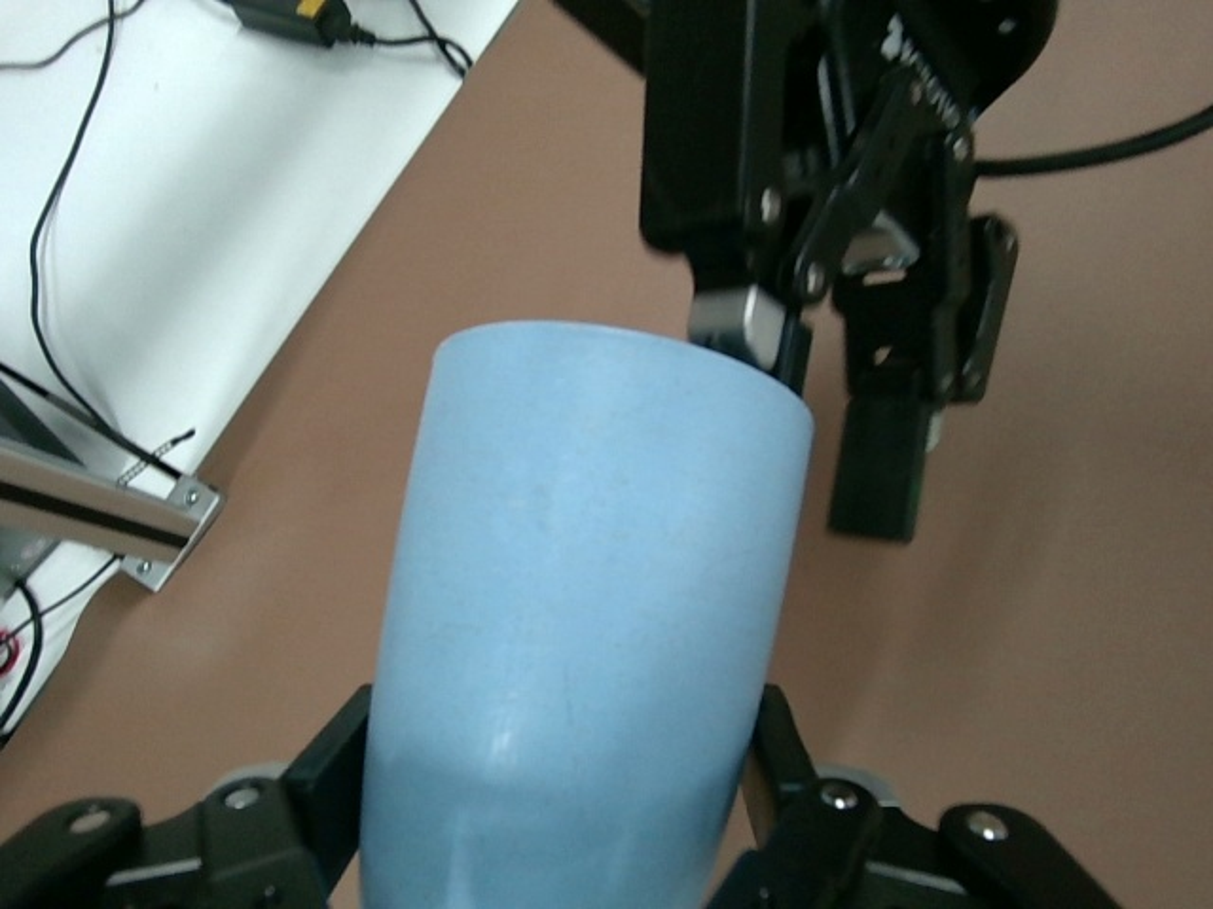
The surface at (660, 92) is 13.9 inches above the tabletop.
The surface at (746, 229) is 13.8 inches above the tabletop.
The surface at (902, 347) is 10.6 inches above the tabletop.
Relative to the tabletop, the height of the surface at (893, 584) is 0.0 inches.
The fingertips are 11.7 inches off the tabletop.
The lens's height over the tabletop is 18.5 inches.
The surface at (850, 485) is 9.8 inches above the tabletop.
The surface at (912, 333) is 10.8 inches above the tabletop.
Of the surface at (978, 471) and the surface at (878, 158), the surface at (878, 158) is higher.
